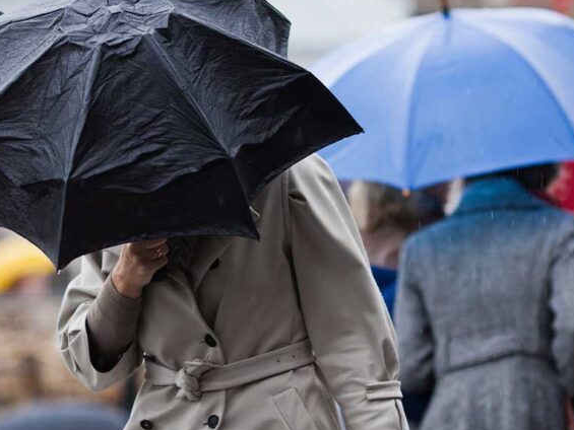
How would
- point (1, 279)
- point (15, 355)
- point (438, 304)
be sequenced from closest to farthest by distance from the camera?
point (438, 304), point (15, 355), point (1, 279)

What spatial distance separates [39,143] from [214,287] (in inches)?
26.6

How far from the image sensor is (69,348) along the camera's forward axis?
653cm

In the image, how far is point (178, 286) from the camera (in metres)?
6.24

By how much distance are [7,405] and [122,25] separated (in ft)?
95.6

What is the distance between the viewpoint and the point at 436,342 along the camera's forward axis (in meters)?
9.24

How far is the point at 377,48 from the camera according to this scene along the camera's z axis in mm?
10044

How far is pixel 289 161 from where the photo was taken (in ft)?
19.3

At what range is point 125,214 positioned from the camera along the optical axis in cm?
566

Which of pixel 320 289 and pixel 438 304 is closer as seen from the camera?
pixel 320 289

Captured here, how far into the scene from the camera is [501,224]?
30.5 ft

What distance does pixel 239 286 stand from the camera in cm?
625

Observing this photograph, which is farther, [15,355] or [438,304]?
[15,355]

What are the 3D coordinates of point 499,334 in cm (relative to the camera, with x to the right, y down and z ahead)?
(60, 34, 905)

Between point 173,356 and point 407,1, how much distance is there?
37888 millimetres

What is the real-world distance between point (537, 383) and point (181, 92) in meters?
3.48

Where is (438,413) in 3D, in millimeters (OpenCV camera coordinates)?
(439, 576, 9202)

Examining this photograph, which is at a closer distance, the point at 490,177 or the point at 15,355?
the point at 490,177

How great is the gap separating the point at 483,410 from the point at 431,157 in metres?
0.80

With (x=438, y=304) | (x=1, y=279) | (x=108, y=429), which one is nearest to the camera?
(x=438, y=304)

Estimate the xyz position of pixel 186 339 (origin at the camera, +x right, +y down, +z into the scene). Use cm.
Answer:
(-20, 25, 625)

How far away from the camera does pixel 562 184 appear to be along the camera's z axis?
32.1 feet

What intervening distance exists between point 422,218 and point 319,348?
4.40 metres
